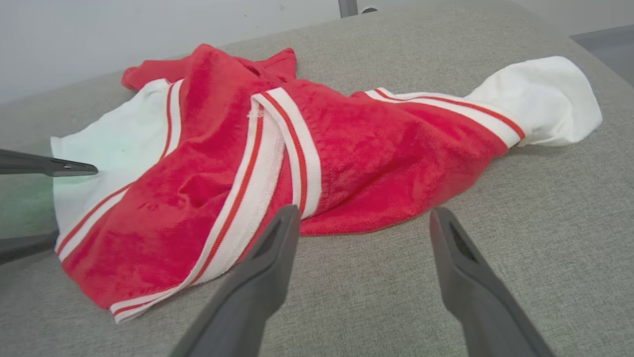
### How far is the point at <588, 155> from where the picture was taken?
a) 21.6 cm b) 30.3 cm c) 15.4 cm
a

### How far is the garment at pixel <334, 151> from where the picture was taken?
a) 11.7 cm b) 18.4 cm c) 4.7 cm d) 7.4 cm
b

### How far is the point at <476, 189> from where the picture was taken?
a) 21.3 cm b) 31.0 cm
a

### How far is the point at <183, 98> from where the picture was taken?
a) 6.1 cm b) 3.0 cm c) 25.5 cm d) 12.4 cm
c

### How far is the point at <521, 122> from where the picture was taken?
a) 18.1 cm b) 9.2 cm c) 35.4 cm
a

### How far is the point at <154, 340> from where the picture was taken?
a) 43.0 cm b) 93.0 cm c) 19.9 cm
c

### Can you tell me which is farther away, the point at <94, 106> or the point at <331, 250>?
a) the point at <331, 250> b) the point at <94, 106>
b

